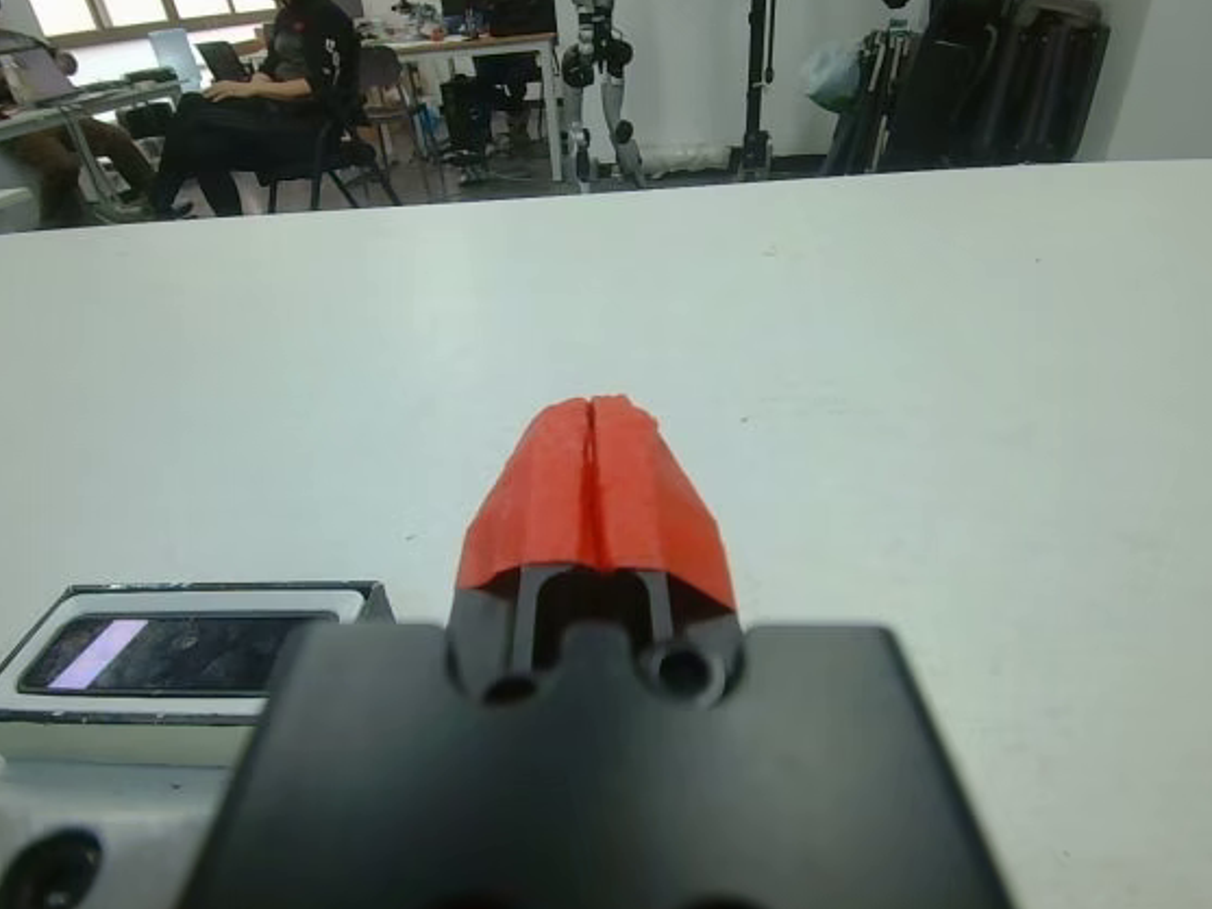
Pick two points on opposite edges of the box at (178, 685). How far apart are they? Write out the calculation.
Actual span: about 5.5 cm
Endpoints: (178, 583), (178, 764)
Span in pixels = 764 - 583 = 181 px
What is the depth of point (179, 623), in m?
0.191
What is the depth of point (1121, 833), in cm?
13.9
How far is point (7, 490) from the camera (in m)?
0.294
